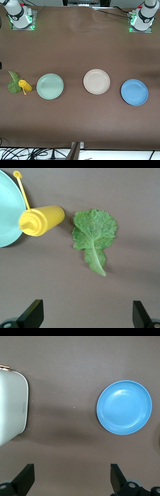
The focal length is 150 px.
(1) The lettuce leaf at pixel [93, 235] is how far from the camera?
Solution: ~0.385 m
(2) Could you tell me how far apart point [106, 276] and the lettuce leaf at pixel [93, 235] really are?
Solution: ~0.134 m
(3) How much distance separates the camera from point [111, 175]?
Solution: ~0.356 m
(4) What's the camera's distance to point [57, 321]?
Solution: ~0.513 m
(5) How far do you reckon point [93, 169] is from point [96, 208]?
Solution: ~0.090 m
